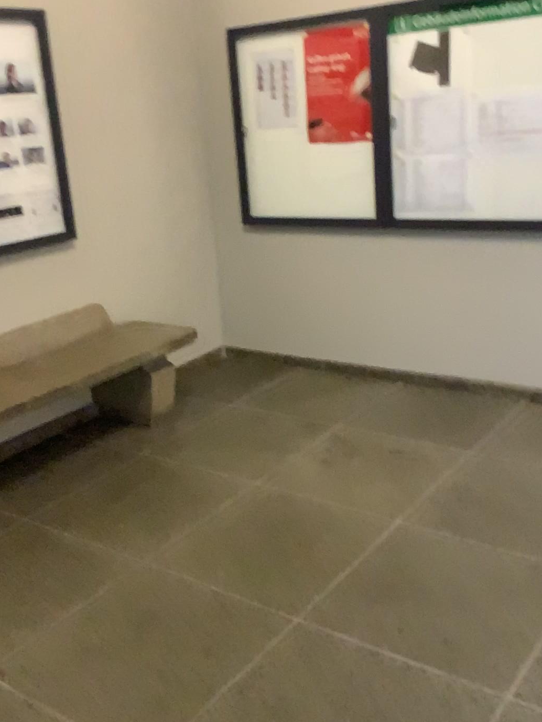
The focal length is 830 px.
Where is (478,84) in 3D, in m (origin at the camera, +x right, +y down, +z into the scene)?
(1.00, -1.33, 3.93)

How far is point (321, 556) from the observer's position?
3.03 m

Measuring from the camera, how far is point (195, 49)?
15.7 ft

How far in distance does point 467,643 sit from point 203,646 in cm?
78

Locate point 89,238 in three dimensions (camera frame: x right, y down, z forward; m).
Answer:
(-0.97, -0.66, 4.41)

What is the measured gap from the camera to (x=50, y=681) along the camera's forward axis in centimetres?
249

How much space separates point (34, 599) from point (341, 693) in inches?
44.7

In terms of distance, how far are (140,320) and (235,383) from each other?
66 centimetres

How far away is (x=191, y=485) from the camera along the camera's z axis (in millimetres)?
3661

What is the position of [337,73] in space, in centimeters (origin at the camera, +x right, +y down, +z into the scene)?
(36, -154, 437)

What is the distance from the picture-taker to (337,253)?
4.70 m

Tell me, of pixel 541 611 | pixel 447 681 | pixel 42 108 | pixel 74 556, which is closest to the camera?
pixel 447 681

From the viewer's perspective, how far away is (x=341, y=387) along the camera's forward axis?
4653 millimetres

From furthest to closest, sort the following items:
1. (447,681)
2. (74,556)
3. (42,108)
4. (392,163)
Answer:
1. (392,163)
2. (42,108)
3. (74,556)
4. (447,681)

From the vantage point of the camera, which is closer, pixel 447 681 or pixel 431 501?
pixel 447 681

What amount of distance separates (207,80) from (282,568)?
10.0 feet

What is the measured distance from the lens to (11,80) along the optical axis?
386 cm

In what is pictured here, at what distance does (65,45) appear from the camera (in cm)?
410

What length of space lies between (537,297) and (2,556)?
106 inches

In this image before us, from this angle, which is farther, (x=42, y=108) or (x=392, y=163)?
(x=392, y=163)

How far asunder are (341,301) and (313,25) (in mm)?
1524

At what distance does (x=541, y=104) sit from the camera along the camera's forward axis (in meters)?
3.79

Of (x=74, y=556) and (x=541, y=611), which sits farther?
(x=74, y=556)
